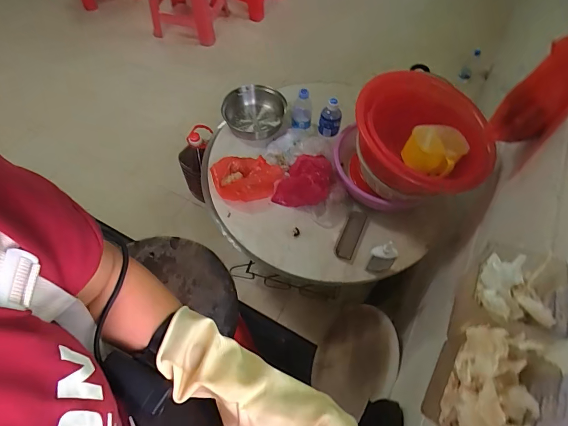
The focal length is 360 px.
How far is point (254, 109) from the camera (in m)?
1.18
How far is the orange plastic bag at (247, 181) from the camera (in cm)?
108.3
